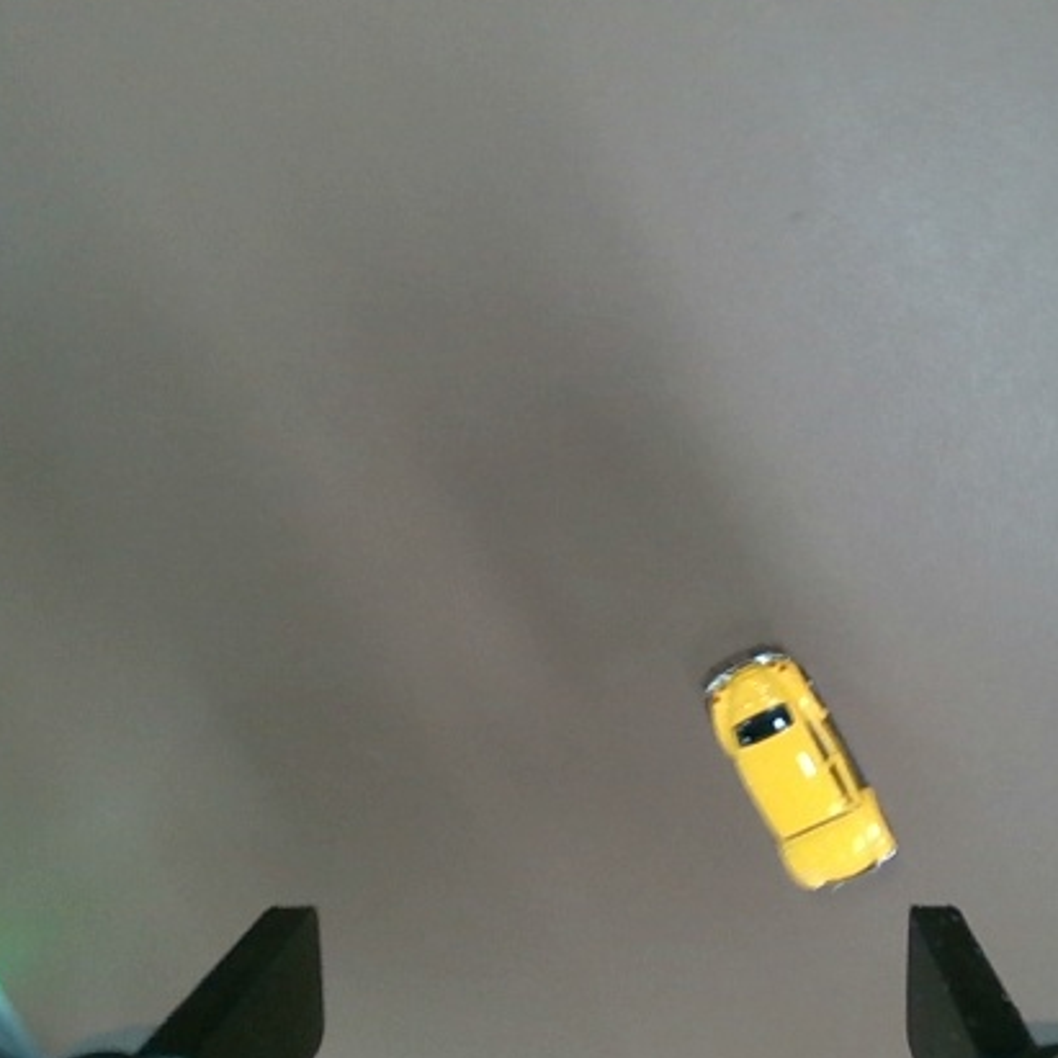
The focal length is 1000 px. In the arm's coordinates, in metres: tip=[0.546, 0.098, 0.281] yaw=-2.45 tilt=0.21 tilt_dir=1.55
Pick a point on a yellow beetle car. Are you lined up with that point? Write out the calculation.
Yellow beetle car: pixel (770, 724)
Going straight down, the gripper lands at: (744, 537)
Gap right in the picture: about 0.013 m
Gap up in the picture: about -0.073 m
Picture right, in the arm's axes = (cos(yaw), sin(yaw)) = (cos(-2.45), sin(-2.45)) = (-0.770, -0.638)
Picture up, in the arm's axes = (-sin(yaw), cos(yaw)) = (0.638, -0.770)
Move = gap right * picture right + gap up * picture up = 0.013 * (-0.770, -0.638) + (-0.073) * (0.638, -0.770) = (-0.057, 0.048) m
New position = tip + move = (0.546, 0.098) + (-0.057, 0.048) = (0.489, 0.146) m
Distance to move = sqrt((-0.057)^2 + 0.048^2) = 0.075 m
Lined up (within 0.02 m)? 0.075 >= 0.02, so no
